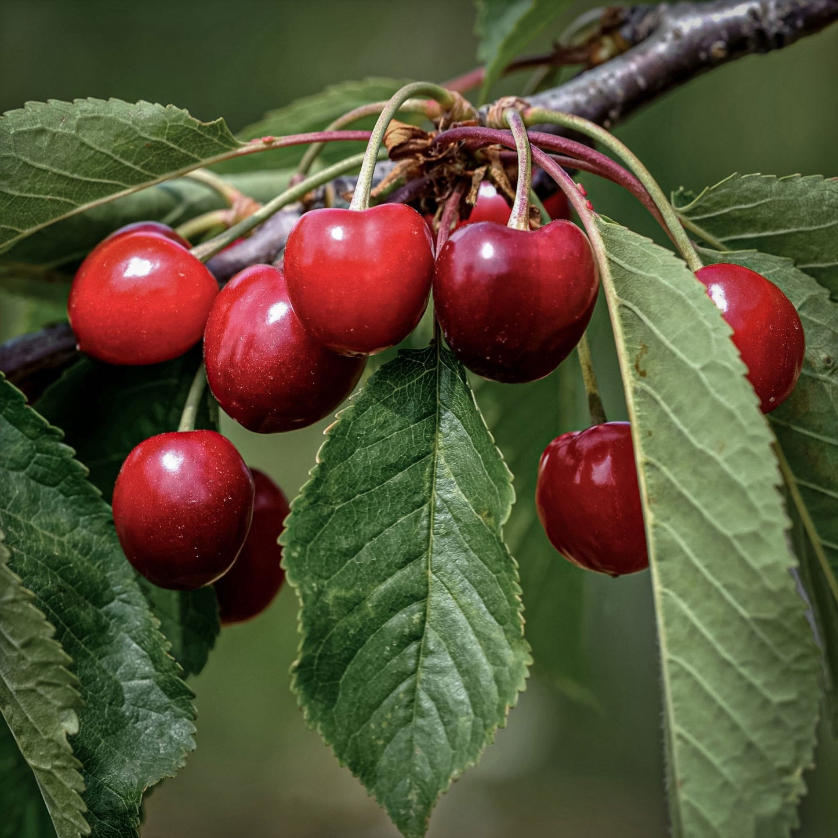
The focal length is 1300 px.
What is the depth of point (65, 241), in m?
0.24
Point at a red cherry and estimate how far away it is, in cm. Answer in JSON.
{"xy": [515, 297], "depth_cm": 16.4}
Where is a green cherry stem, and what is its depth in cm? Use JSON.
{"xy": [275, 207], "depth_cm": 20.4}
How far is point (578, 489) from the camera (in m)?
0.18
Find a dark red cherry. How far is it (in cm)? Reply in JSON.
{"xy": [271, 357], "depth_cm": 17.7}
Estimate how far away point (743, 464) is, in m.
0.16
